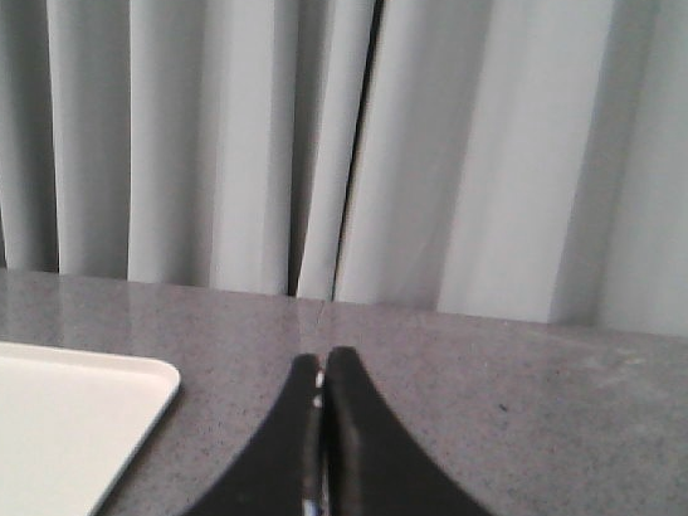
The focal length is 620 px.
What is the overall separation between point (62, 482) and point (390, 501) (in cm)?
37.0

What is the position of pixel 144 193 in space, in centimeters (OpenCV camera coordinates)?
(-22.3, -7.2, 68.1)

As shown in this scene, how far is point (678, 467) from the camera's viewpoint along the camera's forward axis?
0.452 meters

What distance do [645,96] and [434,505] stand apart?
678mm

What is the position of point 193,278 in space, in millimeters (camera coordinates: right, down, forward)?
(-181, 25, 739)

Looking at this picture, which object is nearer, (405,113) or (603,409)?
(603,409)

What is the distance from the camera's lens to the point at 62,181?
0.690m

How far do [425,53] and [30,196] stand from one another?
47.8 cm

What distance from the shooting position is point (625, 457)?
0.458 m

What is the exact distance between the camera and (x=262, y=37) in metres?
0.613

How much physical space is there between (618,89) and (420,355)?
0.331m

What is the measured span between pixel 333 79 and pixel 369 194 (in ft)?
0.406

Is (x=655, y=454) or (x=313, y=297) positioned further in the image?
(x=313, y=297)

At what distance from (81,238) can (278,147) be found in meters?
0.268

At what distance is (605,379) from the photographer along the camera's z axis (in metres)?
0.568

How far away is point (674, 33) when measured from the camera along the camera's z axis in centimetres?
62.3

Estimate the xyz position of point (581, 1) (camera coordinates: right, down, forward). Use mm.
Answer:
(226, -244, 593)

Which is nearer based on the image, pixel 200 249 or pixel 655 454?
pixel 655 454

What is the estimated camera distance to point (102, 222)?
2.387 feet

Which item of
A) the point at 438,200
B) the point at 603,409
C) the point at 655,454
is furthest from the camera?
the point at 438,200

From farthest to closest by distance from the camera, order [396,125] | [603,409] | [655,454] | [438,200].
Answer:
[438,200] → [396,125] → [603,409] → [655,454]

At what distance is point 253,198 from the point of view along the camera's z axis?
66.7 cm

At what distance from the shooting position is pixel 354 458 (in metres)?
0.079
